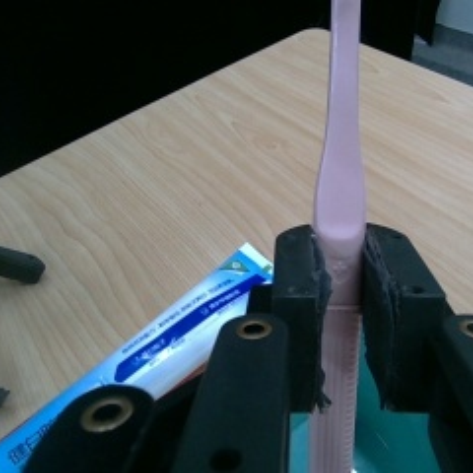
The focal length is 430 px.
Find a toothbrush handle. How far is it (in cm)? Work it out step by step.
Location: (341, 148)
Endpoints: (316, 236), (363, 236)
Span in the image = 363 - 316 = 47 px
True span ~ 1.0 cm
Distance = focal length * true span / span in the image = 430 * 1.0 / 47 = 9.1 cm
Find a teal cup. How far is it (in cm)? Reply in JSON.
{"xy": [397, 438], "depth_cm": 19.4}
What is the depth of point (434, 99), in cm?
42.5
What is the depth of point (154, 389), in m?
0.236
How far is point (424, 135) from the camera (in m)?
0.390
